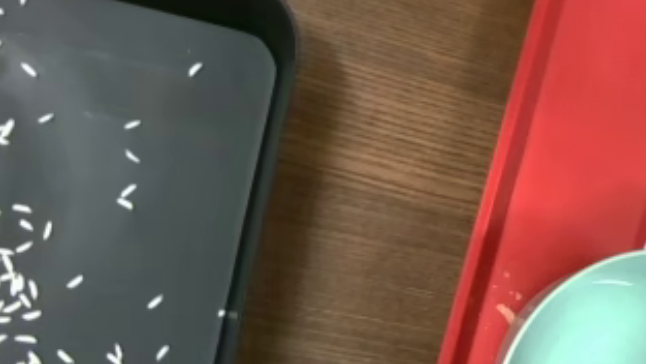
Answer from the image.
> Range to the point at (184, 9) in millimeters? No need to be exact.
Approximately 265 mm
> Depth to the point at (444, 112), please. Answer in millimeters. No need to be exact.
Approximately 273 mm
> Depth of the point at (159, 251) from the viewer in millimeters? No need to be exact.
Approximately 266 mm
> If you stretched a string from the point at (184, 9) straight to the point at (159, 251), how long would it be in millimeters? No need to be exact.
Approximately 91 mm
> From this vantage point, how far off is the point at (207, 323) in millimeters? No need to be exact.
Approximately 265 mm
